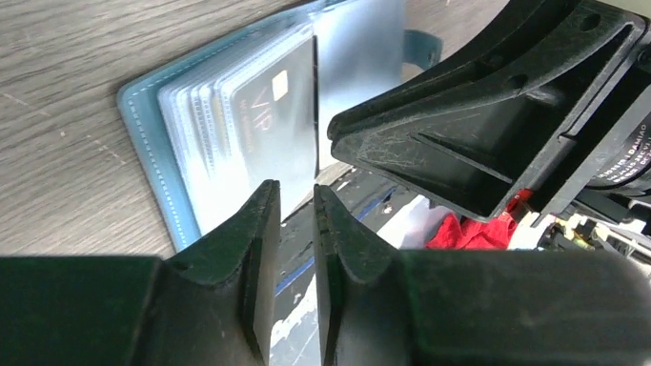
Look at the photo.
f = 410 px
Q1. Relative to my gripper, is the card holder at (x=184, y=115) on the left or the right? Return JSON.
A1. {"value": "left"}

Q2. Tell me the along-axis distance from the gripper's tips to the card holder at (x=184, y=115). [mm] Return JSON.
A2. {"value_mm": 17}

